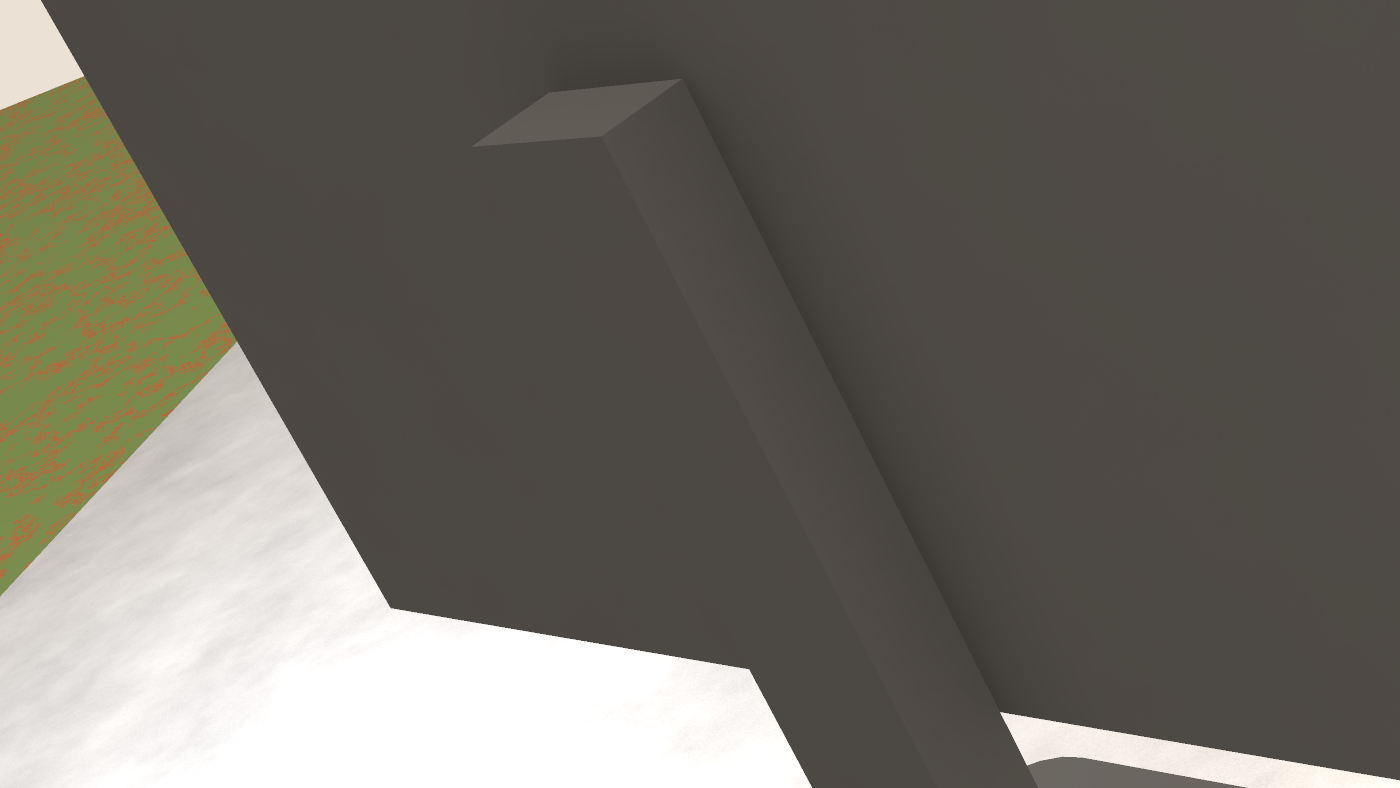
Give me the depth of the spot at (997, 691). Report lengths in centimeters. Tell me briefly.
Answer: 72.5 cm from the camera.
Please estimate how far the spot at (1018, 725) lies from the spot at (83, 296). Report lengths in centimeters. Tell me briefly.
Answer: Best guess: 434.1 cm.
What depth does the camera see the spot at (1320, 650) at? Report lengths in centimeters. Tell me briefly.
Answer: About 62.1 cm.
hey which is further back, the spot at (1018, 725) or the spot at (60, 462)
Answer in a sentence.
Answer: The spot at (60, 462), it's more distant.
